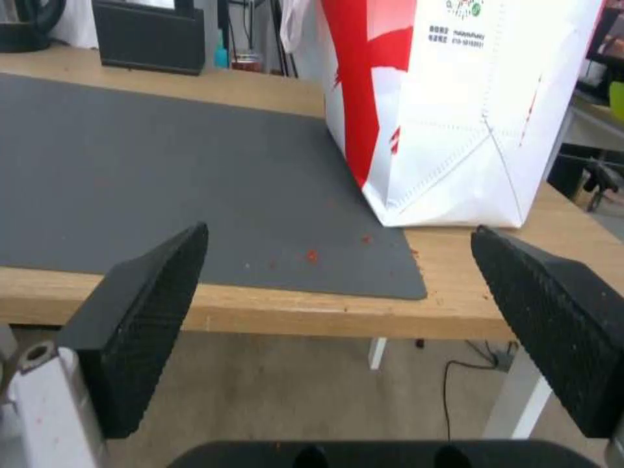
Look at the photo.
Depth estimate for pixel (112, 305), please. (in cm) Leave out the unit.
7.6
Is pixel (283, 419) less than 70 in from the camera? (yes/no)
Yes.
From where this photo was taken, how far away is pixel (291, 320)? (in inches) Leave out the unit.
8.9
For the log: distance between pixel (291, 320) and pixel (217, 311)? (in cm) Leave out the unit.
5.3
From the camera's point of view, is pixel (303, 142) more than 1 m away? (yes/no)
No.
